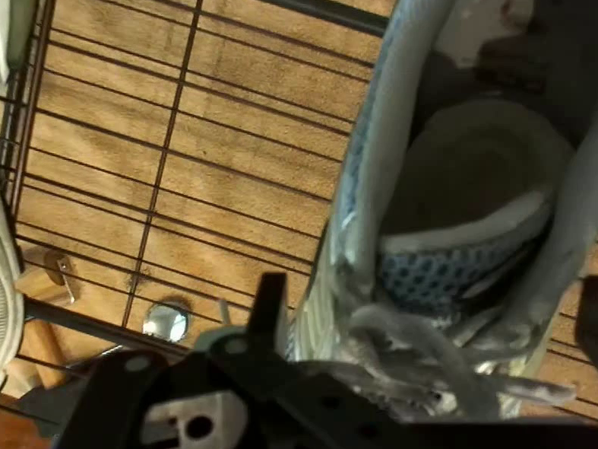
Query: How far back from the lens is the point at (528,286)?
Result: 14 centimetres
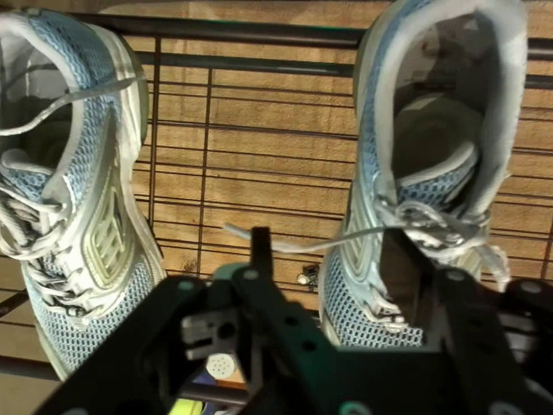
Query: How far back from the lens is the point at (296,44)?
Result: 30 centimetres
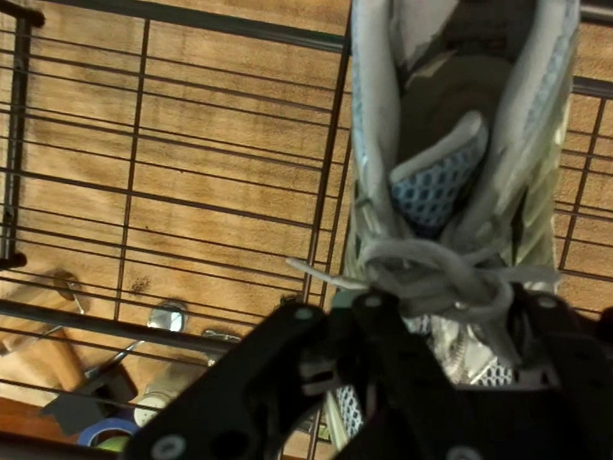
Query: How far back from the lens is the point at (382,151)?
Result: 14 centimetres
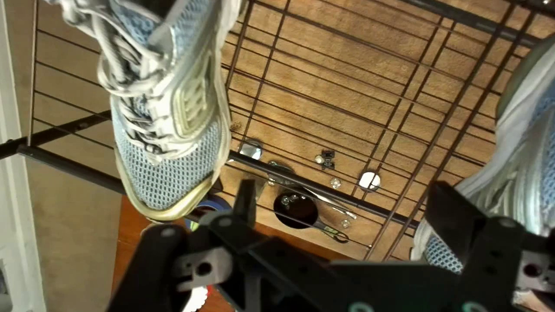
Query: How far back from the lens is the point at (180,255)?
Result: 10 centimetres
